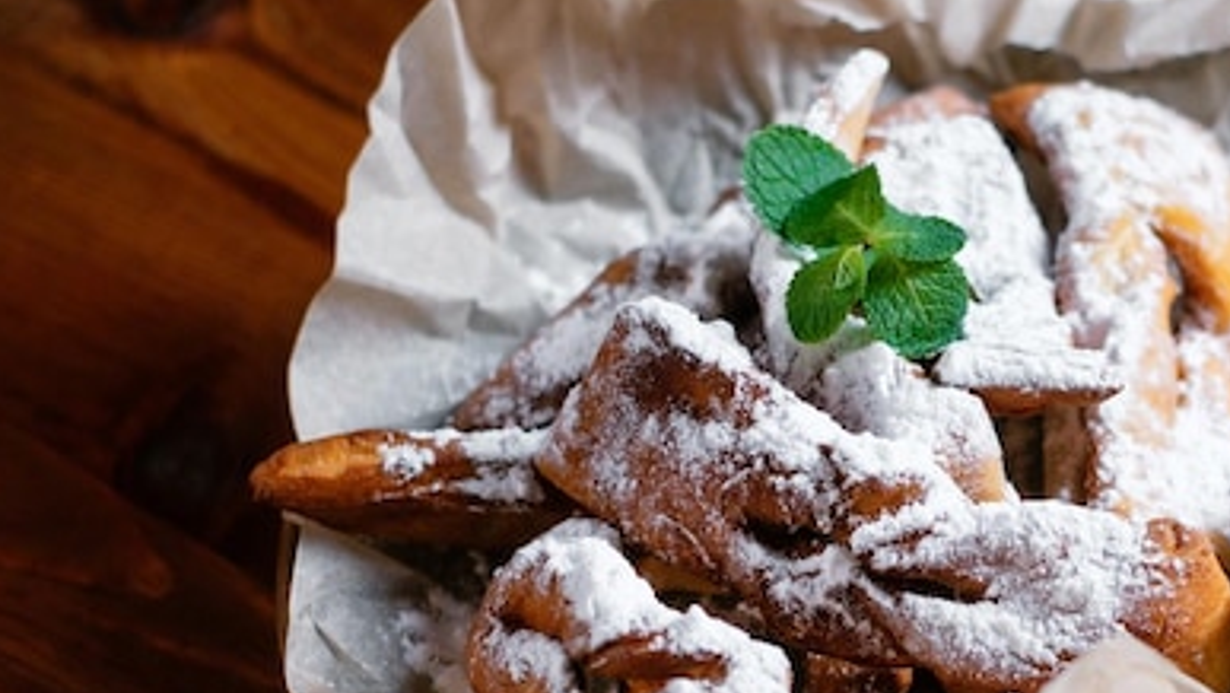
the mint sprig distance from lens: 55.8 cm
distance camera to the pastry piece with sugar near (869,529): 53.1 cm
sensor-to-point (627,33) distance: 65.1 cm
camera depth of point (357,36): 69.5 cm
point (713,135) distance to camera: 66.2 cm
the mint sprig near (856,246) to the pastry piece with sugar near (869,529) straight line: 5.4 cm
